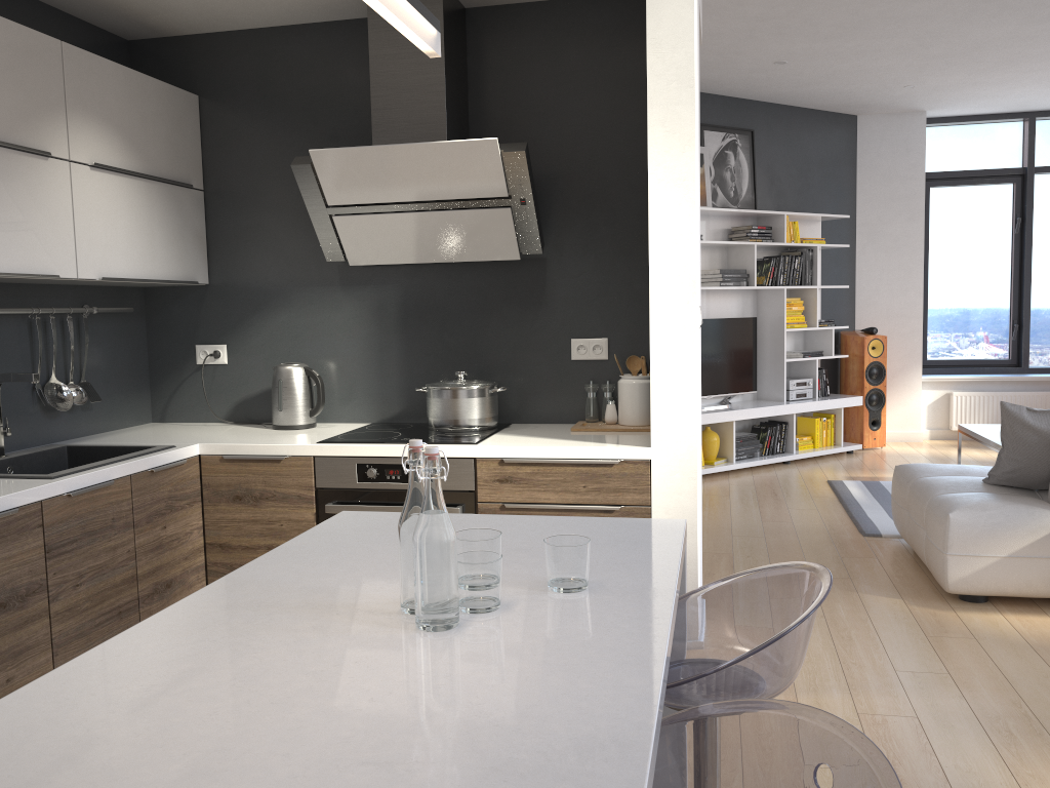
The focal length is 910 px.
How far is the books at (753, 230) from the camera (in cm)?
741.1
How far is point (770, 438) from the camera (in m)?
7.496
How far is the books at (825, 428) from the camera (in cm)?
793.2
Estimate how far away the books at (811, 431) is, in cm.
781.4
